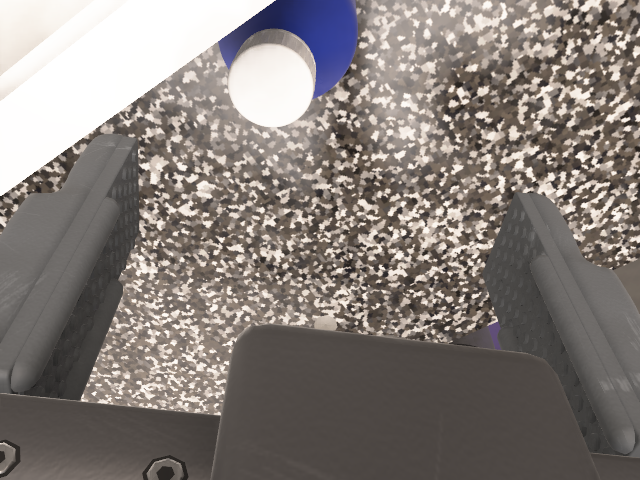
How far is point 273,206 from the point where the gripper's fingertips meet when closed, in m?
0.297

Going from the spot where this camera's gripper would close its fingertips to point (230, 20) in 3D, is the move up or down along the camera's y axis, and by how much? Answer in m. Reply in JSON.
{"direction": "up", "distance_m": 0.053}

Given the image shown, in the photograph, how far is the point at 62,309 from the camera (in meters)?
0.098

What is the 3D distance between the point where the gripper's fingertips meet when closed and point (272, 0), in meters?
0.060

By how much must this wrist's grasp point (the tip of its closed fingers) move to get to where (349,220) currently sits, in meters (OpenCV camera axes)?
(0.022, -0.007, 0.299)

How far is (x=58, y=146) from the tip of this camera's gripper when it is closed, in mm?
91

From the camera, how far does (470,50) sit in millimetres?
387

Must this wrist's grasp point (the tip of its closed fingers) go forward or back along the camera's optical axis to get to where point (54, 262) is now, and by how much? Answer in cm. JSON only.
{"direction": "back", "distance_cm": 5.3}

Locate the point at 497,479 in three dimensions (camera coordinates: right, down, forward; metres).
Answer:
(0.014, 0.018, 0.046)

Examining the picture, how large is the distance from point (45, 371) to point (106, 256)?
1.40 inches

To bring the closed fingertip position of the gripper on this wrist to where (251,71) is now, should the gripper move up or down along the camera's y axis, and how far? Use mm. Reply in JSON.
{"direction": "up", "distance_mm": 53}

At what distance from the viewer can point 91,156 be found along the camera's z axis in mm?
134

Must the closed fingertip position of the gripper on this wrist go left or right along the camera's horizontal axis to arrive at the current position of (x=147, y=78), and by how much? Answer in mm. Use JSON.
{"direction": "left", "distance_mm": 52}

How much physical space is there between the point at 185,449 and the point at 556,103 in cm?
39.5

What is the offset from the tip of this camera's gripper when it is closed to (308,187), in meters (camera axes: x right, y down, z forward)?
(-0.009, -0.031, 0.285)

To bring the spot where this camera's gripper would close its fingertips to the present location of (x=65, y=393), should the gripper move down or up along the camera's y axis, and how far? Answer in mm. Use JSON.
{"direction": "down", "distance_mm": 36}

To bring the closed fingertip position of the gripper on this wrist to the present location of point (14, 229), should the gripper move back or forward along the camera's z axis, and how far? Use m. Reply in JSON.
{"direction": "back", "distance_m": 0.048}

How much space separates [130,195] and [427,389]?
11.1 centimetres

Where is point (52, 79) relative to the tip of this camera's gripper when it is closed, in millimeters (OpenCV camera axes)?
(-80, -40, 20)

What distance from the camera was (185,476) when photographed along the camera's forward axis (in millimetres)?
66
